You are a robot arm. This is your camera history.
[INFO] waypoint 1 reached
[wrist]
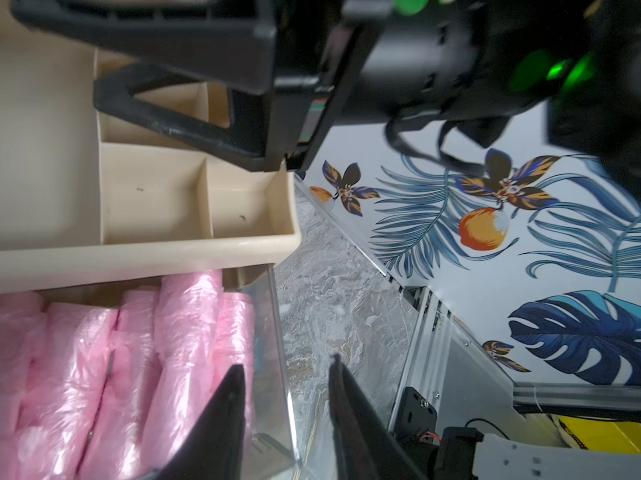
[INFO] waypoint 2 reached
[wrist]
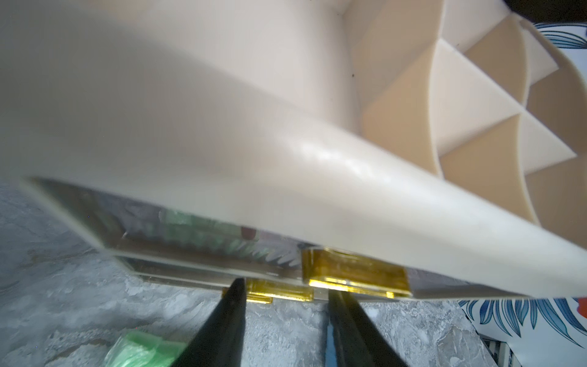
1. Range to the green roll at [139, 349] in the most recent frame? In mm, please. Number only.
162
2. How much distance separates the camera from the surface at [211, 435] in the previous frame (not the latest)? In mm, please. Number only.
64
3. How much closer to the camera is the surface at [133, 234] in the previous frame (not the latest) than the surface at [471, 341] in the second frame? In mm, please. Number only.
237
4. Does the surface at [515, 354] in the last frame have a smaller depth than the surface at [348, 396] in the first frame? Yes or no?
no
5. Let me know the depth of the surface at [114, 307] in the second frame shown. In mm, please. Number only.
191
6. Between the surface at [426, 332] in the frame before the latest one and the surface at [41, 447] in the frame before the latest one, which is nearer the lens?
surface at [41, 447] in the frame before the latest one
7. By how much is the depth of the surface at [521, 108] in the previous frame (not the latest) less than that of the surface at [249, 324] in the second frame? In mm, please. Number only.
114
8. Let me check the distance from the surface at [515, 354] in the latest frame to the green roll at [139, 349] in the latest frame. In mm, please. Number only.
671
